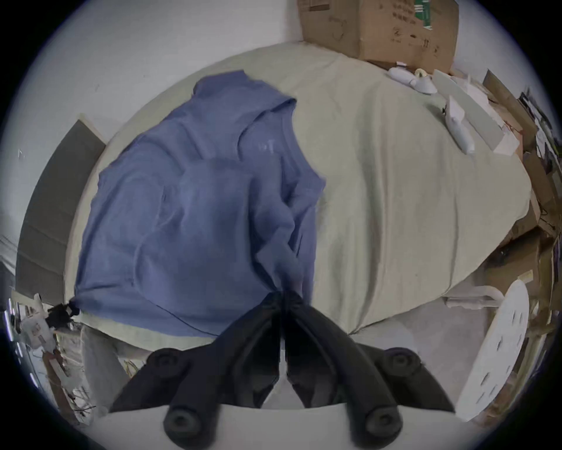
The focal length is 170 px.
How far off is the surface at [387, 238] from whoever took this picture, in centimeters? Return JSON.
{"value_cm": 13.6}
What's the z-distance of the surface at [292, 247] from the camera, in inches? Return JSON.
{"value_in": 5.8}
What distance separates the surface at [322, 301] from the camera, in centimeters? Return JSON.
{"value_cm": 13.1}
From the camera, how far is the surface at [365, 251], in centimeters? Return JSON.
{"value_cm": 13.7}
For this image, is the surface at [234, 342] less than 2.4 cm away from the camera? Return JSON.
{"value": false}
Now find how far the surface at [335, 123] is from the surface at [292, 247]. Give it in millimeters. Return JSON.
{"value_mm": 185}
